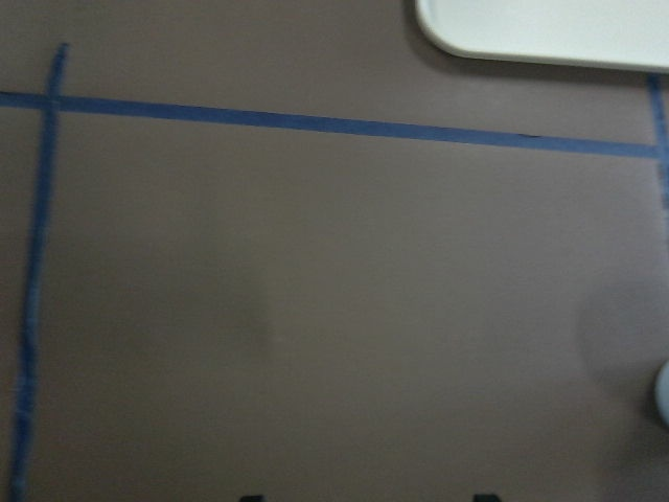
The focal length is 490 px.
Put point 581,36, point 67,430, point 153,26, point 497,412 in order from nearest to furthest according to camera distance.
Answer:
point 67,430 < point 497,412 < point 153,26 < point 581,36

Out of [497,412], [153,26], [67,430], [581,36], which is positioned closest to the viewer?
[67,430]

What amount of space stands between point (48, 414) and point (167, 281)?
94 mm

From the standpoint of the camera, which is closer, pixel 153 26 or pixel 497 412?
pixel 497 412

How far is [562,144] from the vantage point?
12.83 inches

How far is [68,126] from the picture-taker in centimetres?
29.3

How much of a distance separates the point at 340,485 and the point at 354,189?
0.570 ft

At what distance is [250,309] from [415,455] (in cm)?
12.7

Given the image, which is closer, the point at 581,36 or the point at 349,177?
the point at 349,177

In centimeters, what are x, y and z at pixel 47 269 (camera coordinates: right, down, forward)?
(-16.4, 0.9, 27.7)

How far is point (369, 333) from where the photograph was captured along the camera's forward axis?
290mm

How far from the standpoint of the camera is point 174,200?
292mm

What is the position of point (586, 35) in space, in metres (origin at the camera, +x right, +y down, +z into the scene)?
(0.177, -0.154, 0.341)

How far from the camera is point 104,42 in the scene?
0.305m

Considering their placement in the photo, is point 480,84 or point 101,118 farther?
point 480,84

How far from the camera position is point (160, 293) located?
0.925 ft

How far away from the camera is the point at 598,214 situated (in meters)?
0.319

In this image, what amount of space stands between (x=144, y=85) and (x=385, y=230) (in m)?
0.175

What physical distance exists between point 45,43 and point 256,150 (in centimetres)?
14.6

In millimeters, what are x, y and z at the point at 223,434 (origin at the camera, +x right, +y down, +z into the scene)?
(-62, 101, 272)

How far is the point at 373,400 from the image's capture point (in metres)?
0.283

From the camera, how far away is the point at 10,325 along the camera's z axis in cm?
26.9

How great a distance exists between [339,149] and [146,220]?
0.410 ft
